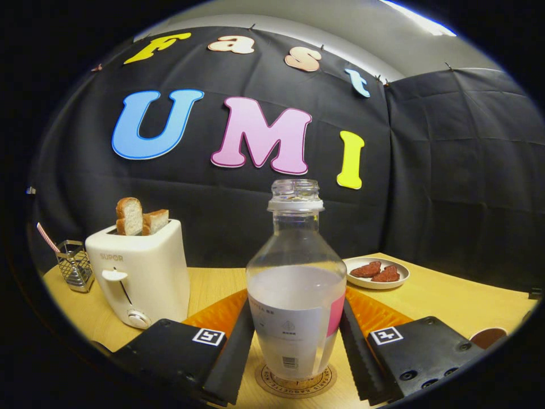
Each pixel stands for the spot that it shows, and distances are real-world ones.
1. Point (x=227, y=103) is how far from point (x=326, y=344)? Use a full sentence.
Going straight from point (x=326, y=344) to point (x=227, y=103) covers 716 millimetres.
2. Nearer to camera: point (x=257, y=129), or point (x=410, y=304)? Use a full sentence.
Between point (x=257, y=129) and point (x=410, y=304), the one closer to the camera is point (x=410, y=304).
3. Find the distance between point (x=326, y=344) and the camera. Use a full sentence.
The estimated depth of point (x=326, y=344) from the camera is 85 millimetres.
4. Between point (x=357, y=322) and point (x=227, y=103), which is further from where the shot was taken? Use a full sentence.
Of point (x=227, y=103) and point (x=357, y=322), the one with the larger depth is point (x=227, y=103).
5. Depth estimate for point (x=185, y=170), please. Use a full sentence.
The estimated depth of point (x=185, y=170) from the camera is 509 millimetres.
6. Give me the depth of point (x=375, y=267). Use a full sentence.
Seen from the camera, point (x=375, y=267) lies at a depth of 457 millimetres.
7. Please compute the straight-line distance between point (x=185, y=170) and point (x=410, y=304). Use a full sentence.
The direct distance between point (x=185, y=170) and point (x=410, y=304) works out to 709 millimetres.
